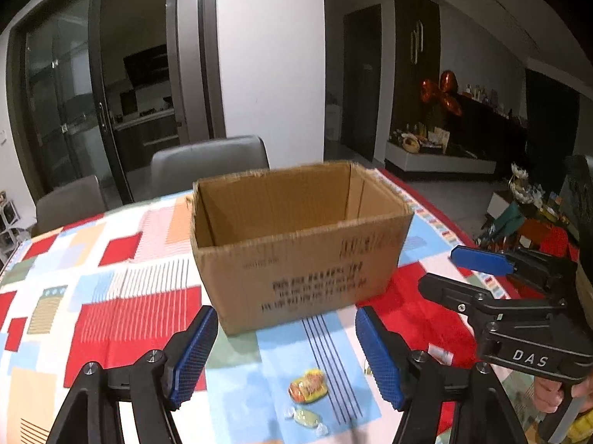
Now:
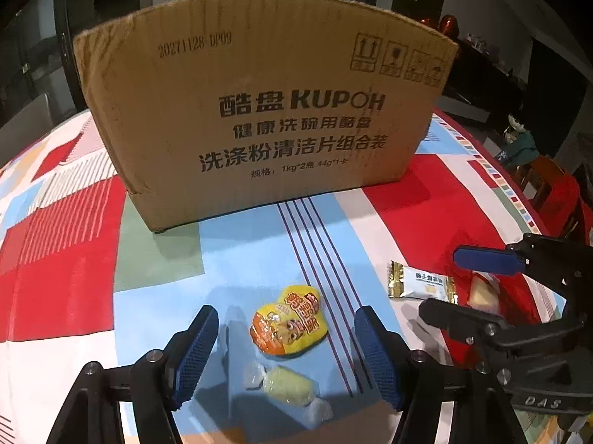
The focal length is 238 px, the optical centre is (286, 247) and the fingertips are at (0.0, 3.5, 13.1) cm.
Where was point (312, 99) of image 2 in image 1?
[319, 275]
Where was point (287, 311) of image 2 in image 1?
[307, 381]
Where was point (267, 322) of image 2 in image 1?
[296, 386]
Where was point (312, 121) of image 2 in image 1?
[320, 284]
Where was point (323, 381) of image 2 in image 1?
[324, 416]
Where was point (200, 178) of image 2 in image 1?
[260, 314]
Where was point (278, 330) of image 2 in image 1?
[302, 390]
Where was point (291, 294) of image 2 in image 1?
[309, 373]
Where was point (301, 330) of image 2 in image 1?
[313, 390]
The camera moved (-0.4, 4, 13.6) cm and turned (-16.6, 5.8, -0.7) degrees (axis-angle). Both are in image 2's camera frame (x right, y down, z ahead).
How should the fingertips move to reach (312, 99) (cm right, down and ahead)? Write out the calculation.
Same point in image 1: (319, 275)
Lens distortion: too large to triangulate
Estimated depth ~ 11.3 cm
Right of the camera ~ 1.4 cm
Down from the camera ~ -8.2 cm
From the fingertips = (right, down, depth) - fingertips = (1.4, -8.2, 11.3) - (0.0, 3.5, 13.1) = (1.4, -11.7, -1.8) cm
Between the fingers? no
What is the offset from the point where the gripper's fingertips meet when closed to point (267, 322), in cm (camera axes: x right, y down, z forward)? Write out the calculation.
Same point in image 1: (296, 386)
Lens distortion: too large to triangulate
Estimated depth ~ 11.8 cm
Right of the camera ~ -1.0 cm
Down from the camera ~ 3.9 cm
From the fingertips = (right, down, depth) - fingertips = (-1.0, 3.9, 11.8) - (0.0, 3.5, 13.1) = (-1.0, 0.4, -1.3) cm
Between the fingers? yes
